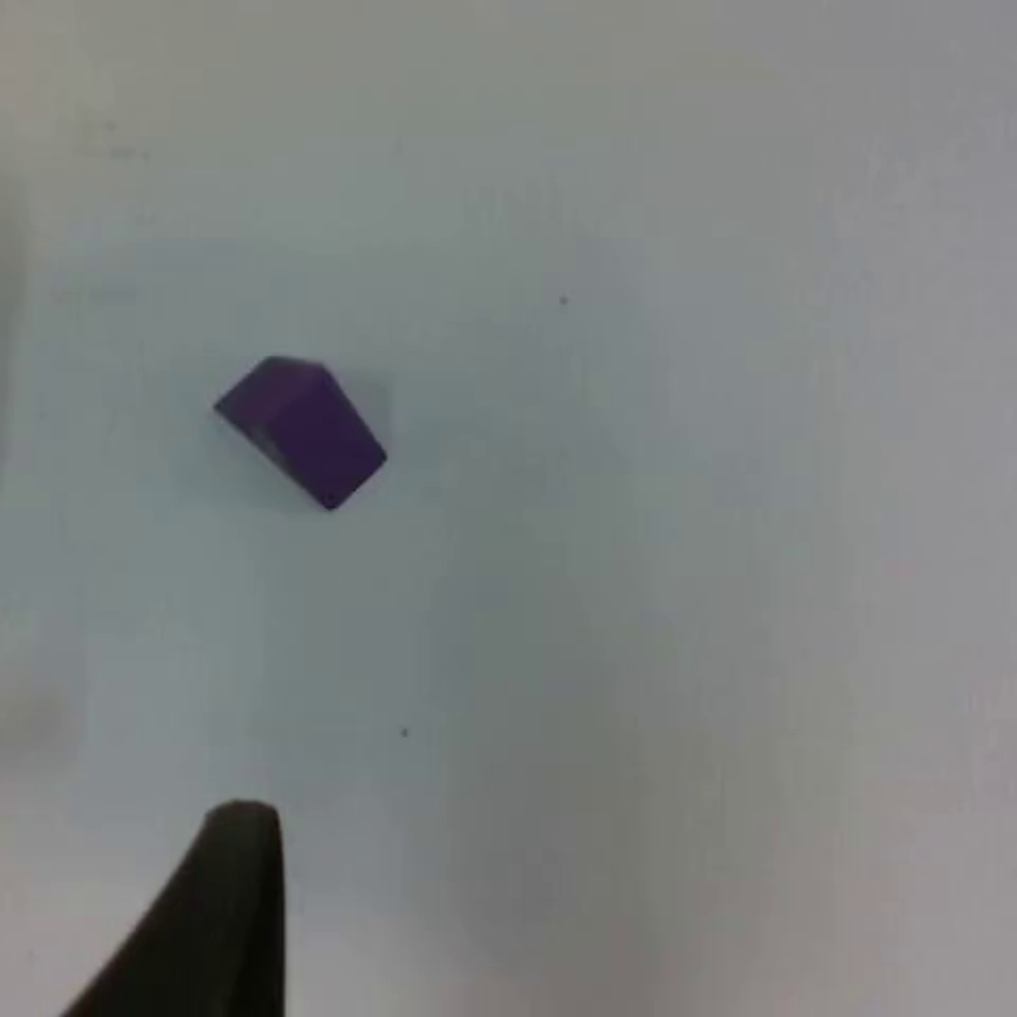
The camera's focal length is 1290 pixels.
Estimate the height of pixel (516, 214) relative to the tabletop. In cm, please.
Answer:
Its height is 0.0 cm.
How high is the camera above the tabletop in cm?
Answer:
The camera is at 40.1 cm.
